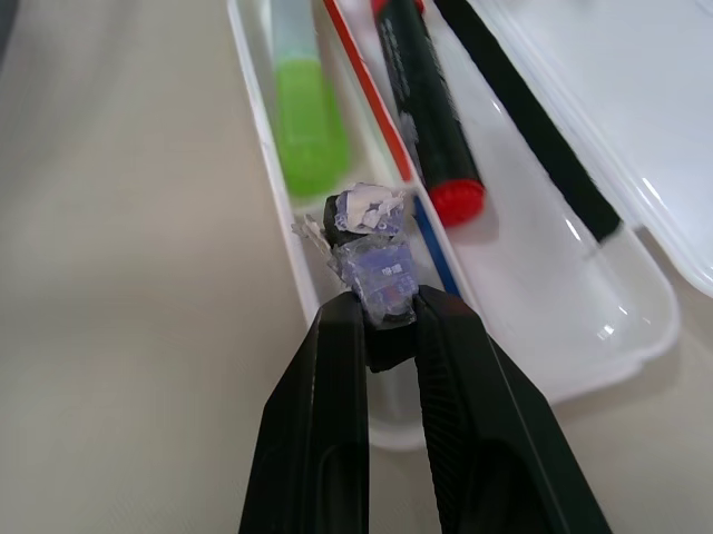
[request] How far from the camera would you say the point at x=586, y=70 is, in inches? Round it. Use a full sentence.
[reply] In camera coordinates, the point at x=586, y=70 has a depth of 5 inches.
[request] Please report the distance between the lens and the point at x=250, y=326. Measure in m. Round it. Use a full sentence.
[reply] The distance from the camera to the point at x=250, y=326 is 0.13 metres.
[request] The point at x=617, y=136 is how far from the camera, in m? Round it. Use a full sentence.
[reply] The distance between the lens and the point at x=617, y=136 is 0.13 metres.
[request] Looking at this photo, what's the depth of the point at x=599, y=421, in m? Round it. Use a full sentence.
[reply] The distance from the camera to the point at x=599, y=421 is 0.11 metres.
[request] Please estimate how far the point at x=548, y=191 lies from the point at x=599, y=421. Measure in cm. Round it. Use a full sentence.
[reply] Measured in 3D, the distance from the point at x=548, y=191 to the point at x=599, y=421 is 7 centimetres.
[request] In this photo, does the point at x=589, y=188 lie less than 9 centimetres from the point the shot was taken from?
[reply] no
